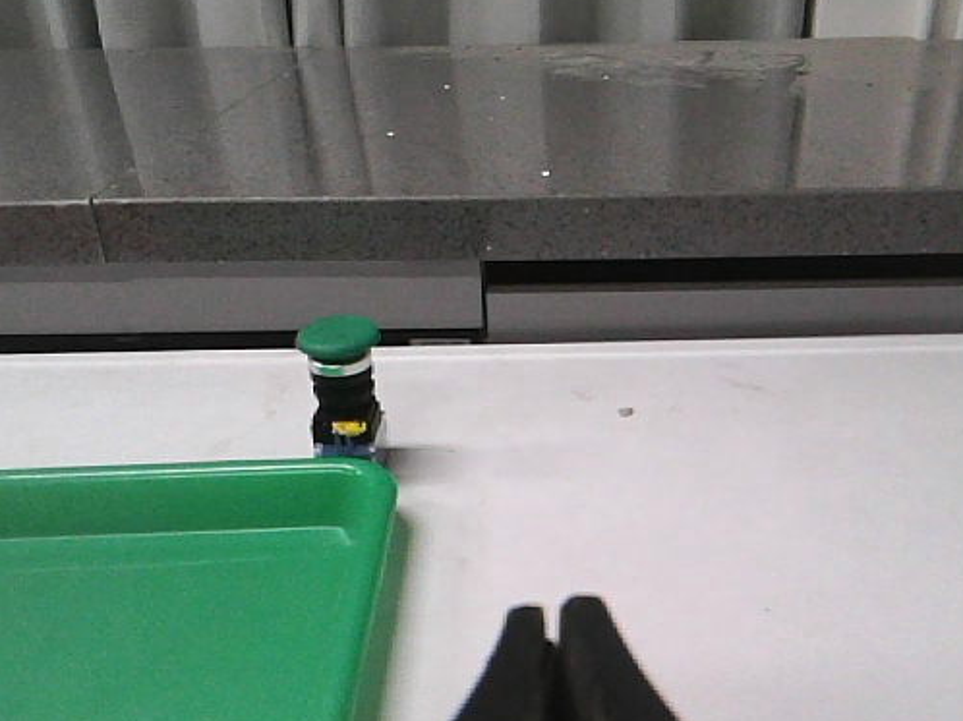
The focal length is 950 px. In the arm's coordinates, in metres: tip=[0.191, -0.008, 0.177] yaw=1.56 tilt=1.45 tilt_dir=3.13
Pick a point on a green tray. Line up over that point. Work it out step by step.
Green tray: at (153, 629)
Where the gripper would land: below the picture
Gap right in the picture: about -0.162 m
Gap up in the picture: about 0.203 m
Picture right, in the arm's axes = (cos(yaw), sin(yaw)) = (cos(1.56), sin(1.56)) = (0.011, 1.000)
Picture up, in the arm's axes = (-sin(yaw), cos(yaw)) = (-1.000, 0.011)
Move = gap right * picture right + gap up * picture up = -0.162 * (0.011, 1.000) + 0.203 * (-1.000, 0.011) = (-0.205, -0.160) m
Target = tip + move = (0.191, -0.008) + (-0.205, -0.160) = (-0.014, -0.168) m
Length of the move = sqrt((-0.205)^2 + (-0.160)^2) = 0.260 m
Lined up already (within 0.02 m)? 0.260 >= 0.02, so no
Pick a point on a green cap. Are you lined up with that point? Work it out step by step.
Green cap: at (343, 339)
Where the gripper would land: below the picture
Gap right in the picture: about -0.100 m
Gap up in the picture: about 0.310 m
Picture right, in the arm's axes = (cos(yaw), sin(yaw)) = (cos(1.56), sin(1.56)) = (0.011, 1.000)
Picture up, in the arm's axes = (-sin(yaw), cos(yaw)) = (-1.000, 0.011)
Move = gap right * picture right + gap up * picture up = -0.100 * (0.011, 1.000) + 0.310 * (-1.000, 0.011) = (-0.311, -0.097) m
Target = tip + move = (0.191, -0.008) + (-0.311, -0.097) = (-0.120, -0.105) m
Length of the move = sqrt((-0.311)^2 + (-0.097)^2) = 0.326 m
Lined up (within 0.02 m)? 0.326 >= 0.02, so no
